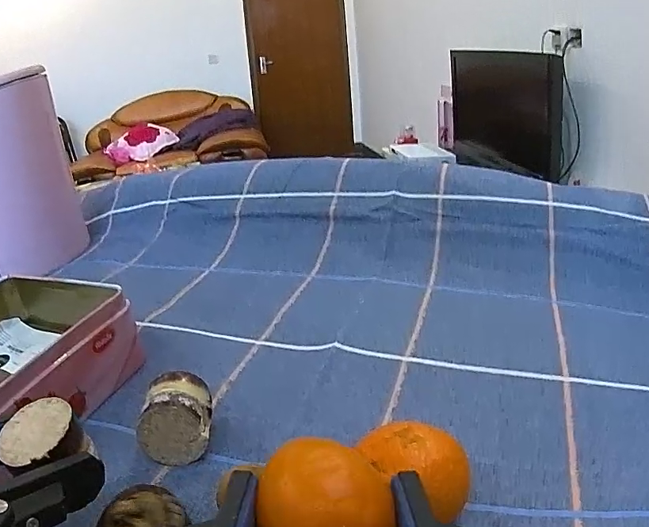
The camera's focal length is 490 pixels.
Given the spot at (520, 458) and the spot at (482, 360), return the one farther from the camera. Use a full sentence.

Given the spot at (520, 458) and the spot at (482, 360), the farther one from the lens is the spot at (482, 360).

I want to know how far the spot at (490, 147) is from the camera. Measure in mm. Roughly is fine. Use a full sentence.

The spot at (490, 147) has a depth from the camera of 1854 mm.

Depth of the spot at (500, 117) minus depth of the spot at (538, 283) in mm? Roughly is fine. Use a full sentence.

The offset in depth of the spot at (500, 117) relative to the spot at (538, 283) is 1404 mm.

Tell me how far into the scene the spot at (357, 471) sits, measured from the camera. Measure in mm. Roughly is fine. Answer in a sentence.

The distance from the camera to the spot at (357, 471) comes out to 103 mm.

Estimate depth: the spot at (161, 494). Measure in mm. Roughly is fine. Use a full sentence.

The image puts the spot at (161, 494) at a depth of 155 mm.

